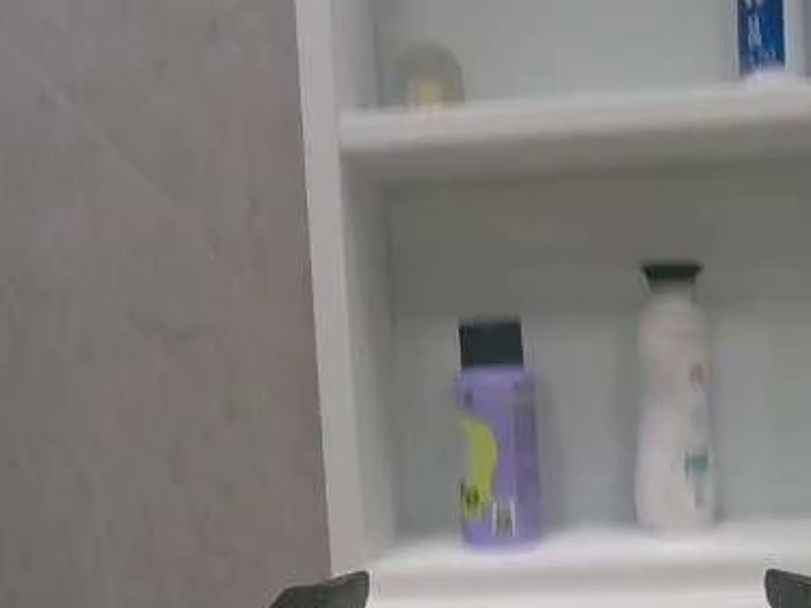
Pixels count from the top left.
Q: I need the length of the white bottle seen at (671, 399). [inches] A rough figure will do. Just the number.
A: 6
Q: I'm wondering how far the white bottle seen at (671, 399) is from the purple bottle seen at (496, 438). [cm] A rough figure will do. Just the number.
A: 10
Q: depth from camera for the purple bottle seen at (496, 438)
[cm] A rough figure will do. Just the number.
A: 44
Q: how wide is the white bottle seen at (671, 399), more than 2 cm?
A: Yes
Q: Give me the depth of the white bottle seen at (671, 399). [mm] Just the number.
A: 451
